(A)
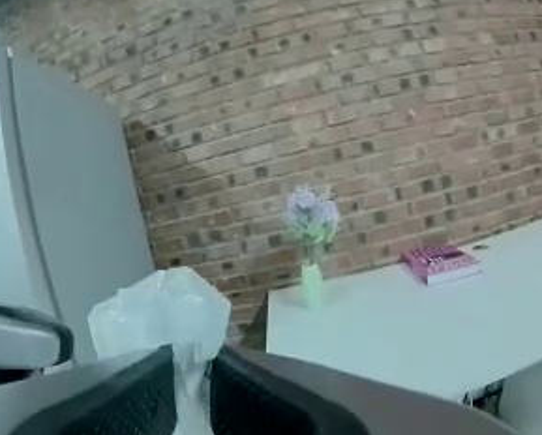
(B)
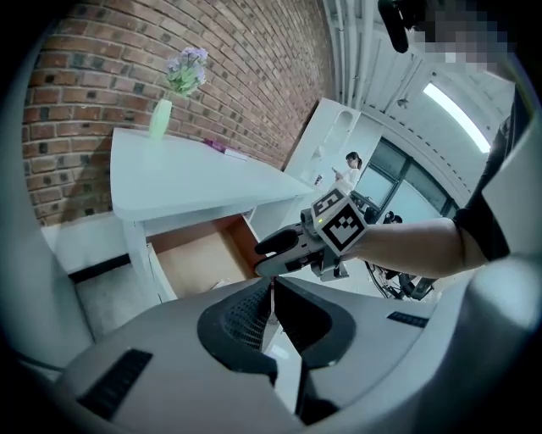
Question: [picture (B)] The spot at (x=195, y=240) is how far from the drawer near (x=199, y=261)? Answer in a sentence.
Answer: The vector from the drawer near (x=199, y=261) to the spot at (x=195, y=240) has a length of 67mm.

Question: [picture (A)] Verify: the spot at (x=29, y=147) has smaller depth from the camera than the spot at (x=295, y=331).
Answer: yes

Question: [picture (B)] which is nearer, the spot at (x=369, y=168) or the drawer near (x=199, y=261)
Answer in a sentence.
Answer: In the depth comparison of the spot at (x=369, y=168) and the drawer near (x=199, y=261), the closer one is the drawer near (x=199, y=261).

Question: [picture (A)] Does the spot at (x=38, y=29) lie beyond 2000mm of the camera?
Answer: no

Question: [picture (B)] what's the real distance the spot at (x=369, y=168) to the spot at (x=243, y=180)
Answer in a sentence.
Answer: The vector from the spot at (x=369, y=168) to the spot at (x=243, y=180) has a length of 3462mm.

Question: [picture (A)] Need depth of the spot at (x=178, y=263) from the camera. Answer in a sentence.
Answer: The distance between the lens and the spot at (x=178, y=263) is 1028mm.

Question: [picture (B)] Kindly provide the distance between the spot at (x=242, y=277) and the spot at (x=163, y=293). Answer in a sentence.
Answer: The spot at (x=163, y=293) lies at a distance from the spot at (x=242, y=277) of about 283mm.

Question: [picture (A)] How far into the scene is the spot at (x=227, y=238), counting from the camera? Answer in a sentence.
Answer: The depth of the spot at (x=227, y=238) is 1024mm.

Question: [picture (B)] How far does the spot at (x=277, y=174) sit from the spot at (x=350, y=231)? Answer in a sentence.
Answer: The Euclidean distance from the spot at (x=350, y=231) to the spot at (x=277, y=174) measures 741mm.

